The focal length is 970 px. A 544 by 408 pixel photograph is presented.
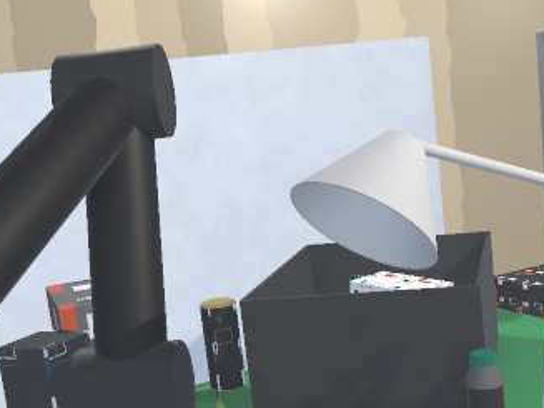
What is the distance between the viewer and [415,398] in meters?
1.178

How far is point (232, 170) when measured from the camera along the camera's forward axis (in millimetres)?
1870

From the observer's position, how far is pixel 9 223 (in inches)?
31.00

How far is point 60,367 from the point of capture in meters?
1.022

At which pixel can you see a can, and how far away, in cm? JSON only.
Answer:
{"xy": [223, 345], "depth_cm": 139.2}

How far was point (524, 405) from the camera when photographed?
1.200m

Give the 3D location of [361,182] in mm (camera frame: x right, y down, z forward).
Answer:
(74, -17, 798)

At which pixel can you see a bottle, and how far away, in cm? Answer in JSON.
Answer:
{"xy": [484, 392], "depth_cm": 110.5}

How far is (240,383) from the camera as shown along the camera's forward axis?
1406mm

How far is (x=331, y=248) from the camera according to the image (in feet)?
5.202

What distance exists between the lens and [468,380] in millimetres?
1119
